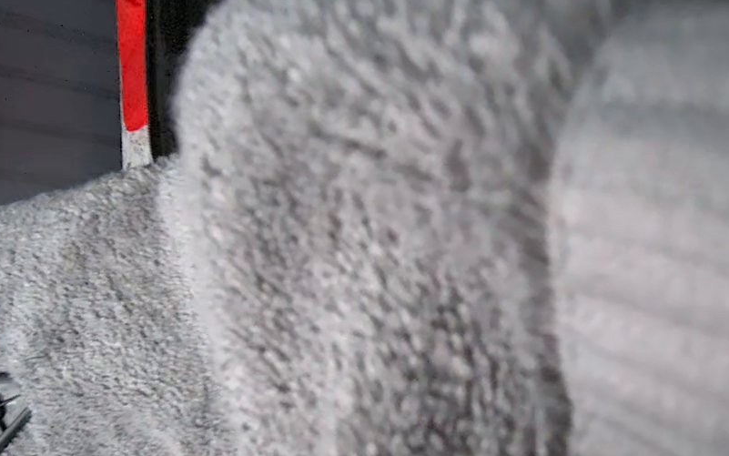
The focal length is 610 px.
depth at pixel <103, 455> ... 24 cm
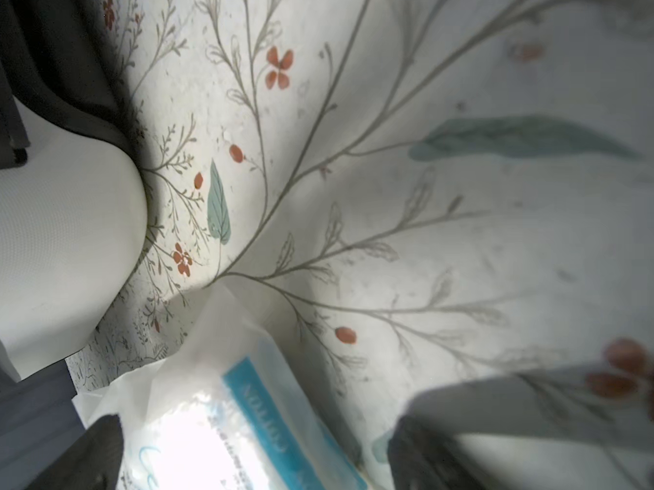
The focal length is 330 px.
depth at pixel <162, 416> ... 10 cm
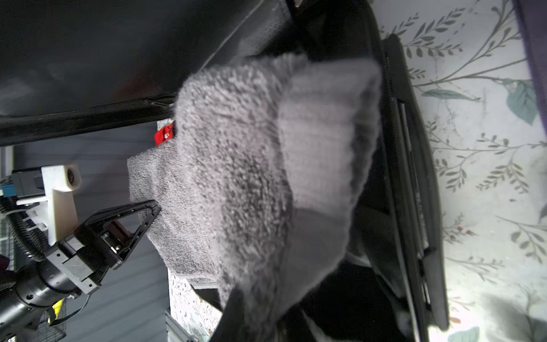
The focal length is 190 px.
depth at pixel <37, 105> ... 23 cm
